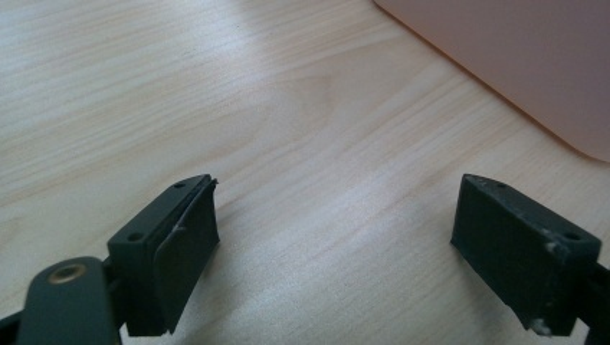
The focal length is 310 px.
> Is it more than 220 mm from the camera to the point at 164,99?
No.
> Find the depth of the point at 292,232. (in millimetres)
105 mm.
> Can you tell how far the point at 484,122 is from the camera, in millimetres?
129 mm.
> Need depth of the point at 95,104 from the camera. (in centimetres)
13.1 cm.
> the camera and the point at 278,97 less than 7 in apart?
Yes.
